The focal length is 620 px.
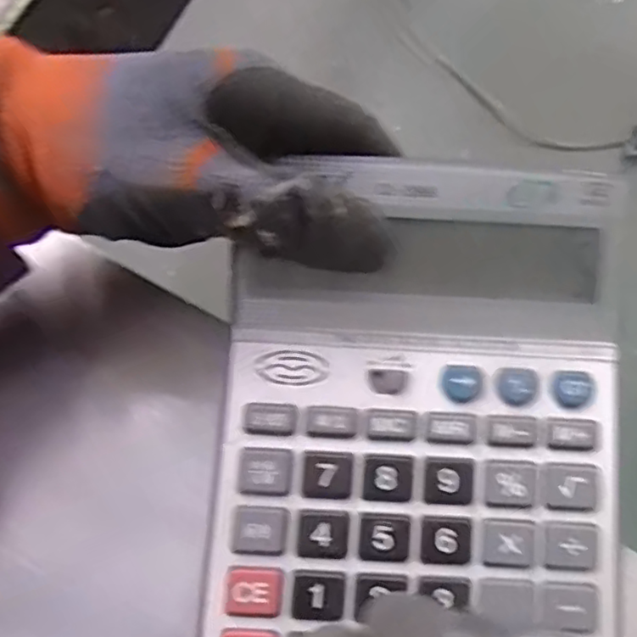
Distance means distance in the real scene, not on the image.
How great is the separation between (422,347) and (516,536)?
3.02 inches

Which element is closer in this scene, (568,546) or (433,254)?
(568,546)

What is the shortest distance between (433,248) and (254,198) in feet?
0.217

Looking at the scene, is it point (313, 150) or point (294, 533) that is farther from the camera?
point (313, 150)

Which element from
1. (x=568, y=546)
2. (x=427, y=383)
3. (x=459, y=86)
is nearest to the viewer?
(x=568, y=546)

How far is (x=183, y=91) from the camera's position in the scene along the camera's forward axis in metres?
0.217

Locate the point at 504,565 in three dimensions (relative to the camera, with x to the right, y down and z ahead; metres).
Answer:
(0.065, 0.086, 0.198)

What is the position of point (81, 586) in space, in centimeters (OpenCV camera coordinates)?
(-8.7, 10.4, 24.3)

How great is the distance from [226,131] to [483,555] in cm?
16.5

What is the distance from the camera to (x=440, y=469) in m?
0.211

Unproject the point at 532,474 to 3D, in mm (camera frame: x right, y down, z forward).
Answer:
(77, 56, 205)

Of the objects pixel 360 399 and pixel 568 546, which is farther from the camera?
pixel 360 399

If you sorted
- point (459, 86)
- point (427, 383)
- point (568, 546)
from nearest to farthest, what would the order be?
point (568, 546)
point (427, 383)
point (459, 86)

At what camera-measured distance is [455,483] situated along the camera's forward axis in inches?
8.24

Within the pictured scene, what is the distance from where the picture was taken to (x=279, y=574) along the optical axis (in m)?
0.211

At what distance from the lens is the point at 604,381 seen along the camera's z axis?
0.699 ft

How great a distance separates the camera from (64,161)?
22.0cm

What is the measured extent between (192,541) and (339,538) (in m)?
0.056

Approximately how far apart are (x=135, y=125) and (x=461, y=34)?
843 mm

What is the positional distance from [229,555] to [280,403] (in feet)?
0.186

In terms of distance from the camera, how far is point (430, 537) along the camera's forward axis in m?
0.205

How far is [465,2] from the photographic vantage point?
962 mm

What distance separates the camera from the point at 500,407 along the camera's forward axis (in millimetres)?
217
